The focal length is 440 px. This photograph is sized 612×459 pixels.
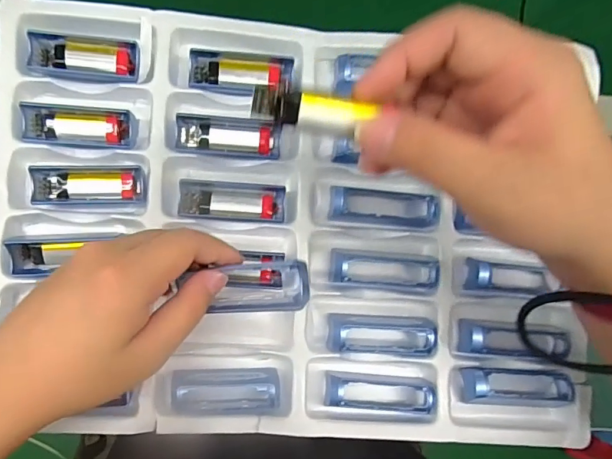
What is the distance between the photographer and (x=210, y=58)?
1.127 ft

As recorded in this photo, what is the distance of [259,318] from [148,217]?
11.3cm

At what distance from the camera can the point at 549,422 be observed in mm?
361

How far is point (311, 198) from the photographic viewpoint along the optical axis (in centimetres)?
35.9

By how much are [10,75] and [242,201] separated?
0.191 meters

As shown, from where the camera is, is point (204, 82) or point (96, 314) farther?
point (204, 82)

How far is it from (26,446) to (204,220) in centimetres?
111.7

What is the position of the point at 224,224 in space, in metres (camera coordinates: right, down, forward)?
(-0.062, -0.003, 0.330)

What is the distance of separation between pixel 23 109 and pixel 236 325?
222 mm

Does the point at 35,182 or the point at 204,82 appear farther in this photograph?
the point at 204,82

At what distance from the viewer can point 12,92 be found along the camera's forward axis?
1.020 ft

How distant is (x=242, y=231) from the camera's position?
0.334 metres

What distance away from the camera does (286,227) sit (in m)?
0.338

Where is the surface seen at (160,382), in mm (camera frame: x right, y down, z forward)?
(-107, 112, 303)

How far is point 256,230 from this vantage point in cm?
33.6

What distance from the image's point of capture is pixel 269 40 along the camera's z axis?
1.171 feet

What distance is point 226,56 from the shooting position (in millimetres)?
347

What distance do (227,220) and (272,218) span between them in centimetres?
3.4

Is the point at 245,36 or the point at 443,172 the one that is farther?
the point at 245,36

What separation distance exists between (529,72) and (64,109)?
0.969ft

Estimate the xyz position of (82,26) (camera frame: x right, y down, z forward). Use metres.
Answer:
(-0.166, -0.149, 0.327)

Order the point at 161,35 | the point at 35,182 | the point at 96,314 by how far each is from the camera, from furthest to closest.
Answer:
the point at 161,35
the point at 35,182
the point at 96,314

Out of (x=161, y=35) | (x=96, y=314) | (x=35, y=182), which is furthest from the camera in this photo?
(x=161, y=35)
